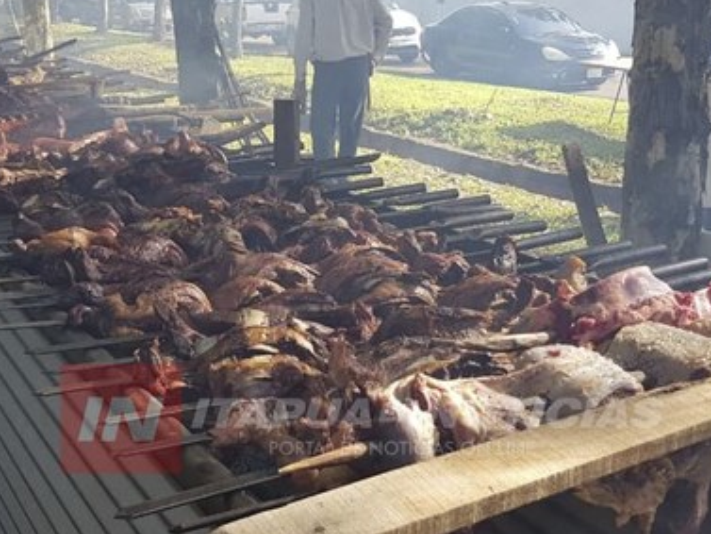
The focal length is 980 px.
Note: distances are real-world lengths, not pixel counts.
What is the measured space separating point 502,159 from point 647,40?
25.4ft

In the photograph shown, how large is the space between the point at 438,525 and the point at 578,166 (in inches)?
179

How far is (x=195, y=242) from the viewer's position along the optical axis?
188 inches

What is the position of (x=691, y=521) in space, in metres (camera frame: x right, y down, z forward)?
(0.93, 0.70, 2.73)

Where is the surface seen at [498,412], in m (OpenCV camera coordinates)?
(0.39, 0.39, 2.67)

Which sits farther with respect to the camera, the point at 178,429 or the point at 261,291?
the point at 261,291

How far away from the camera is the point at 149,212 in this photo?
5.38 meters

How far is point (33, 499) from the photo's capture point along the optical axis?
3.62 metres

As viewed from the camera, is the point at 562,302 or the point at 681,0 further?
the point at 681,0

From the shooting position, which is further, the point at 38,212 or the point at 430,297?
the point at 38,212

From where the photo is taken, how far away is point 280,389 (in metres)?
3.00

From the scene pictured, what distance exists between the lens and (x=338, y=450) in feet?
7.98

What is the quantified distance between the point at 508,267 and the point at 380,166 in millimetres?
9351

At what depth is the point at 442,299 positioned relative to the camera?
3.94 meters

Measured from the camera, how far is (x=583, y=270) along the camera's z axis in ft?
13.5

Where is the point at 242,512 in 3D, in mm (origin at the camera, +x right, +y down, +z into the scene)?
(-252, 546, 2205)

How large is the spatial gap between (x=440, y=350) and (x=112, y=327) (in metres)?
1.29

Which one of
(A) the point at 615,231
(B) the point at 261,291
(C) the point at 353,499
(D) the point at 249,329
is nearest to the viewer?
(C) the point at 353,499

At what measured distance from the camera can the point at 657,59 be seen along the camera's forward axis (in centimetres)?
541

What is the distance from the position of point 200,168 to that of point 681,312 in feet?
11.5

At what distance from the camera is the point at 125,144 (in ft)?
23.3

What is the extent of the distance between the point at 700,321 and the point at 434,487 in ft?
5.39

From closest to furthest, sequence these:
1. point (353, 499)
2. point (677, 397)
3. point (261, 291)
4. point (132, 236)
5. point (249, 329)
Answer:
1. point (353, 499)
2. point (677, 397)
3. point (249, 329)
4. point (261, 291)
5. point (132, 236)
